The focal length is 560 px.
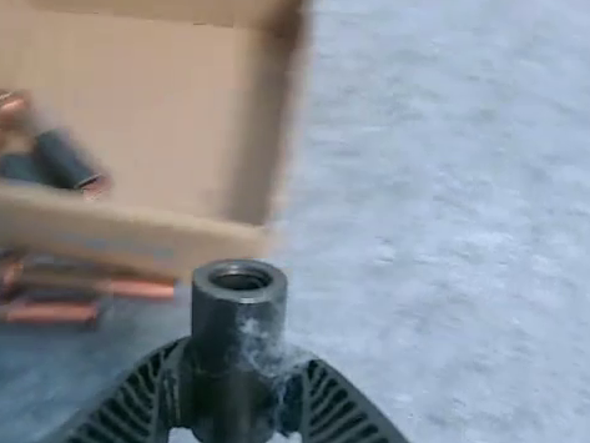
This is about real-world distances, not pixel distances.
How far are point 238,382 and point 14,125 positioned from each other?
19.8cm

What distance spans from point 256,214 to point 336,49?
0.107 metres

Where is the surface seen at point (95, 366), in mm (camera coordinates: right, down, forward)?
(-77, 56, 212)

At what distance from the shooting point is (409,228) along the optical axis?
247mm

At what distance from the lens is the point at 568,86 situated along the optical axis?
286 millimetres

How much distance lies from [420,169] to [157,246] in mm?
127

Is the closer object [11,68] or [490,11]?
[11,68]

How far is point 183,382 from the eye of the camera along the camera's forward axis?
11.2 centimetres

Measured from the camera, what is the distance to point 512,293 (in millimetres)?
234

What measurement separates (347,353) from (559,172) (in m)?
0.131

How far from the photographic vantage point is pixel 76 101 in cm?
27.0

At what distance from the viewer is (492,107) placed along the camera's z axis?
11.00 inches

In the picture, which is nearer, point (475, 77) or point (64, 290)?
point (64, 290)

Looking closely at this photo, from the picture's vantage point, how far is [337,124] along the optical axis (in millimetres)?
273

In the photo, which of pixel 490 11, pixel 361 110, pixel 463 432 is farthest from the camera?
pixel 490 11

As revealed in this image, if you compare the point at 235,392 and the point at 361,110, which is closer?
the point at 235,392

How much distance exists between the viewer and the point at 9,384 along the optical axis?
0.207 meters

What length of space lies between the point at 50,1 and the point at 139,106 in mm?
86

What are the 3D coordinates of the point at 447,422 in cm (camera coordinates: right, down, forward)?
(5.6, 7.4, 20.8)

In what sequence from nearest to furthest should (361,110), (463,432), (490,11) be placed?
(463,432) < (361,110) < (490,11)

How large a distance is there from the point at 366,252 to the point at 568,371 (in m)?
0.089

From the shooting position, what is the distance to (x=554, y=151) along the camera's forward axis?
0.882ft

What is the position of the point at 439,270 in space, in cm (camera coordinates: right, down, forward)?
(6.0, 2.0, 23.8)
